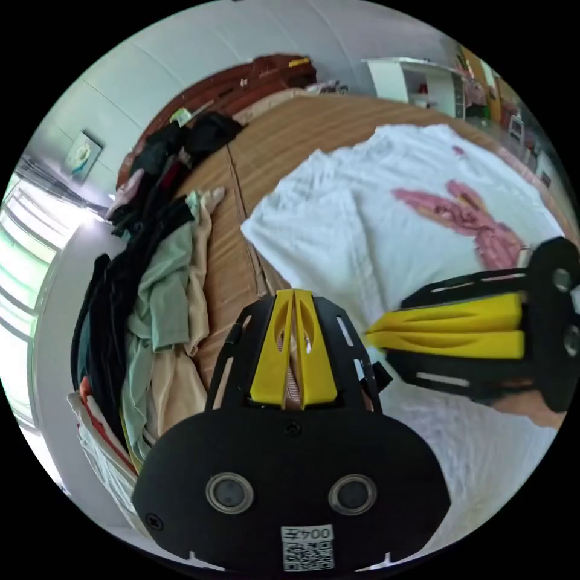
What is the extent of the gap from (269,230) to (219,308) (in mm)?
170

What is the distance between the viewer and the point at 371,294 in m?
0.196

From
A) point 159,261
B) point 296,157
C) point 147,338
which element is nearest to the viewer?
point 147,338

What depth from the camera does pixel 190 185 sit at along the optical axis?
769 millimetres

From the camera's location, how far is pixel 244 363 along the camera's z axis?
72 millimetres

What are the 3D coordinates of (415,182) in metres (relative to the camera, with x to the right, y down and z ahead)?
(0.227, -0.208, 0.220)

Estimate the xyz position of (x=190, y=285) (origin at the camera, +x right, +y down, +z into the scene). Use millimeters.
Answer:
(-230, -26, 346)

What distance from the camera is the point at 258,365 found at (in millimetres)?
71

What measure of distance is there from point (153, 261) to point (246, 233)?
25.2 centimetres

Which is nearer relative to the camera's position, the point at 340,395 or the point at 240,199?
the point at 340,395

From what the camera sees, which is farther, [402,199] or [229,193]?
[229,193]

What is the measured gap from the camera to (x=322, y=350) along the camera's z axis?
79 millimetres

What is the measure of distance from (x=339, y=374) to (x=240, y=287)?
262 mm

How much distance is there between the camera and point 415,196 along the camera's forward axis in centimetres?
21.3

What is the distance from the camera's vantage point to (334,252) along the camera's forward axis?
0.230 meters

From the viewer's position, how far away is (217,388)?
2.47 inches
